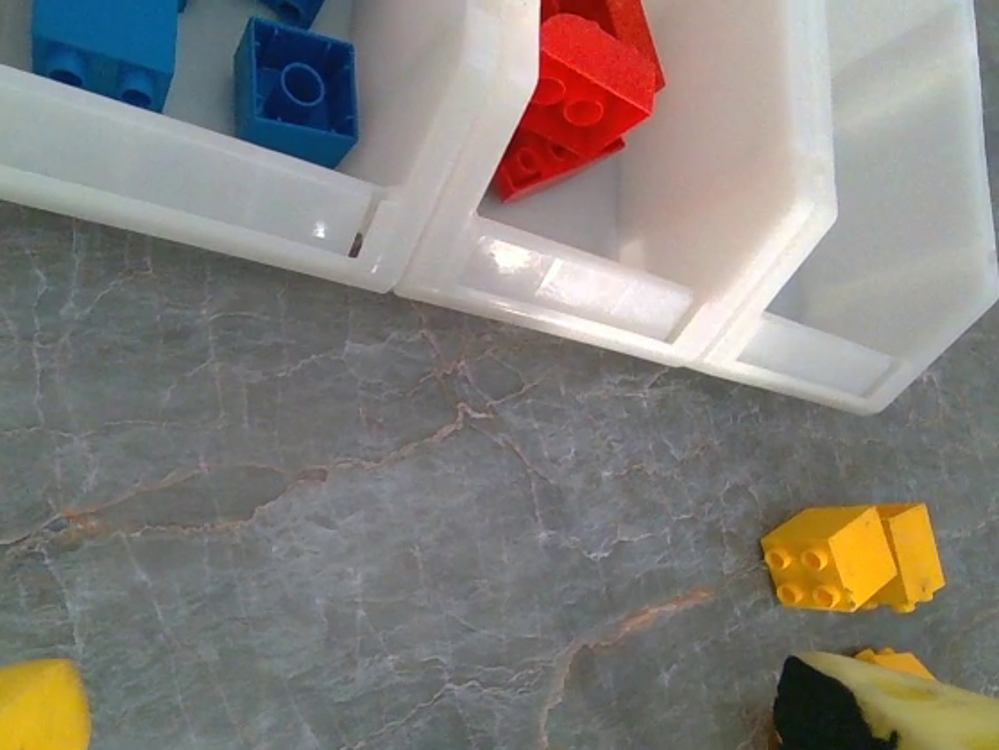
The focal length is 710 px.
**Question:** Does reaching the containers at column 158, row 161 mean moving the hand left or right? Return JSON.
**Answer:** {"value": "left"}

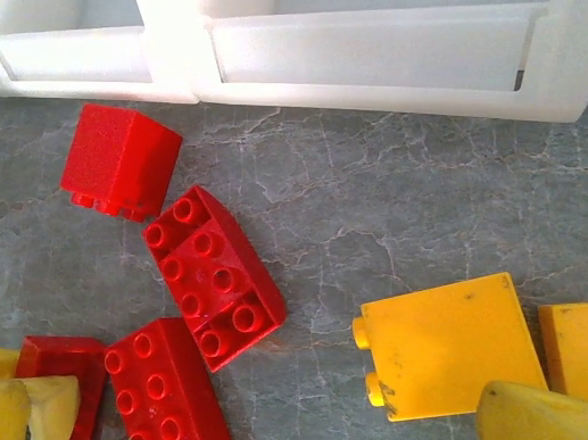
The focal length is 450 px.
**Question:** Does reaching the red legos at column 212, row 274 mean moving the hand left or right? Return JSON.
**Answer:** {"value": "left"}

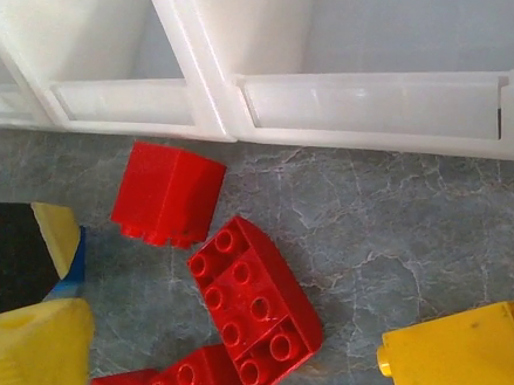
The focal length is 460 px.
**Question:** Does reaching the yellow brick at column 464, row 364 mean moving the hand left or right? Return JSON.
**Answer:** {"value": "right"}

